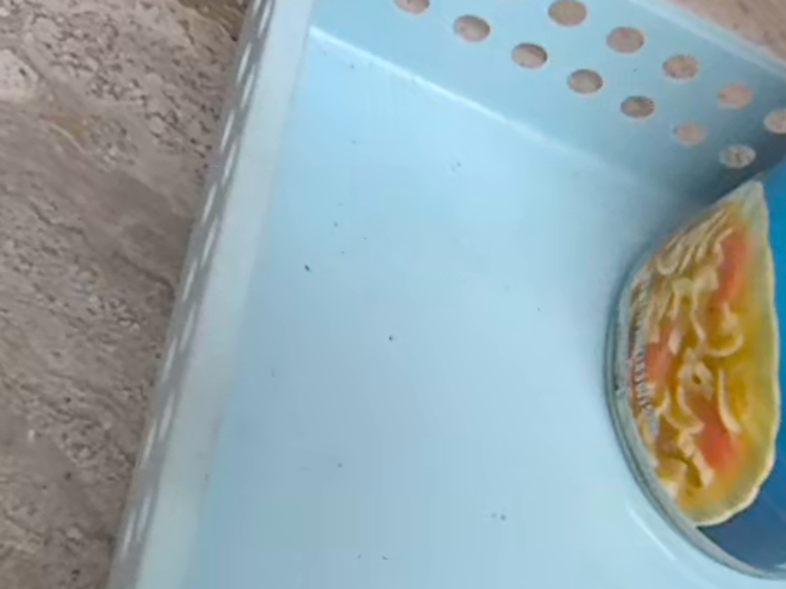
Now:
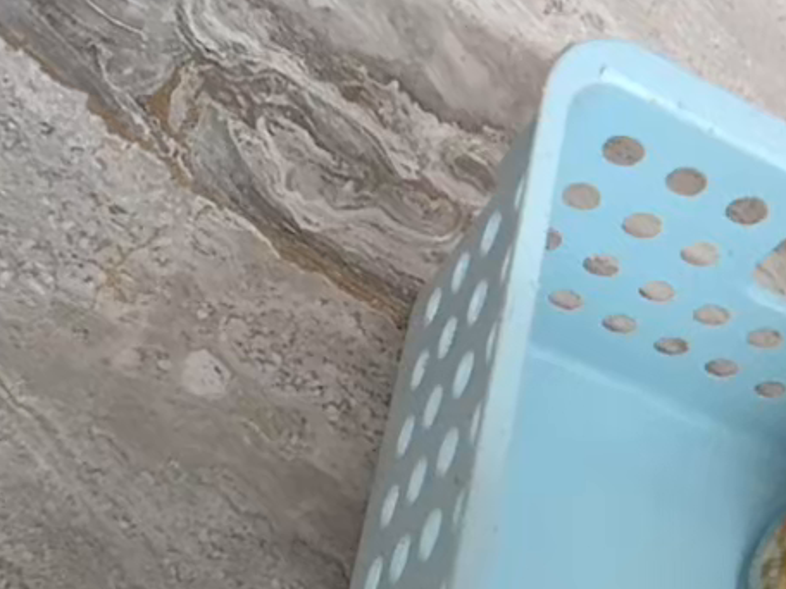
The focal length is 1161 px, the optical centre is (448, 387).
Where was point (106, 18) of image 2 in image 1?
out of view
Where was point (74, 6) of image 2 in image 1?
out of view
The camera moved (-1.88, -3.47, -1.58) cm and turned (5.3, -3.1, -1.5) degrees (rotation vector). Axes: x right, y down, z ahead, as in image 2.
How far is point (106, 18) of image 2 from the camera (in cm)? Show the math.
Same point in image 1: out of view, so can't triangulate
Estimated depth ≈ 26.6 cm
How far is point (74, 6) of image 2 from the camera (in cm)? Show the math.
Same point in image 1: out of view, so can't triangulate
Estimated depth ≈ 26.4 cm
